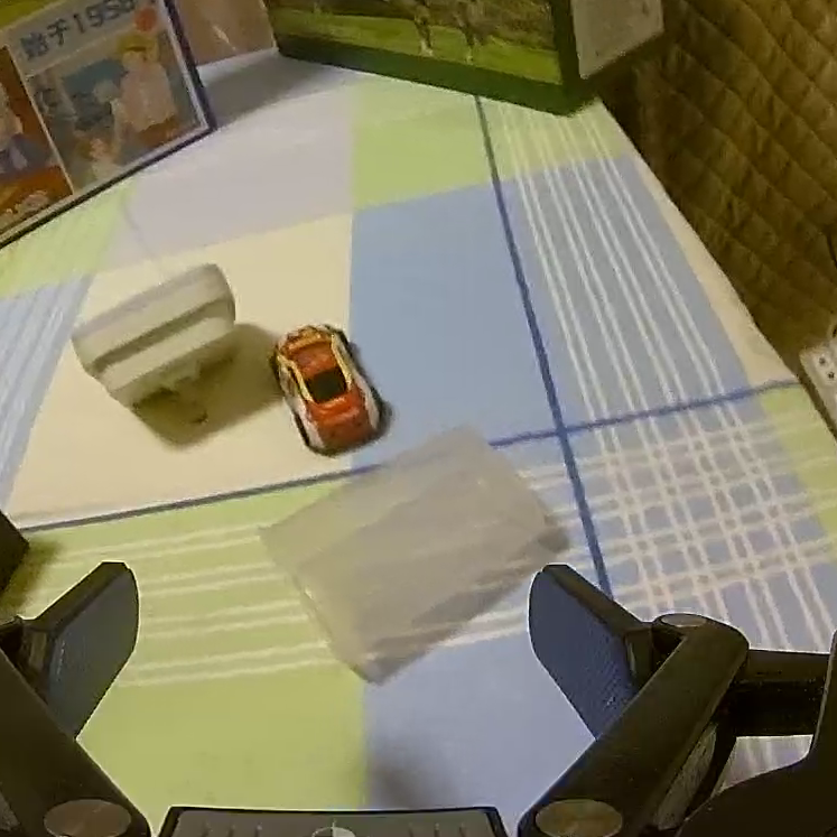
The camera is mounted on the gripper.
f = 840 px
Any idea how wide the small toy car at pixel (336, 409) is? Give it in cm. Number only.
3.0

